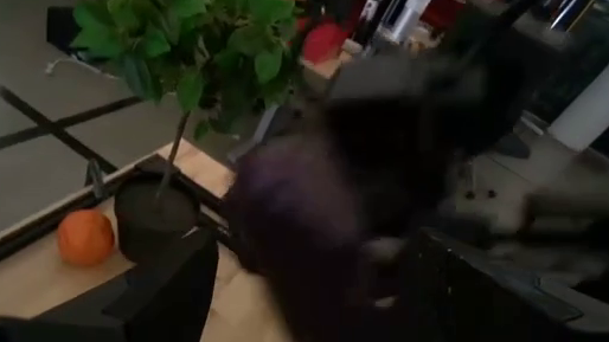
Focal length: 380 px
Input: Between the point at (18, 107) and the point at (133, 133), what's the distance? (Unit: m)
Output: approx 0.56 m
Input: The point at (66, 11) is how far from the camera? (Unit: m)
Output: About 2.37 m from the camera.
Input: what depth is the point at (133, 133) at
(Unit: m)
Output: Approximately 2.13 m.
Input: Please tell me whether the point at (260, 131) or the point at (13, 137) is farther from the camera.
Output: The point at (260, 131) is the more distant one.
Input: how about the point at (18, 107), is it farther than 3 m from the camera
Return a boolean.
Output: False
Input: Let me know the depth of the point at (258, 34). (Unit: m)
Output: 0.37 m or so.
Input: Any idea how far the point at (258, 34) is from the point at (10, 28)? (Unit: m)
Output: Somewhere around 2.80 m.
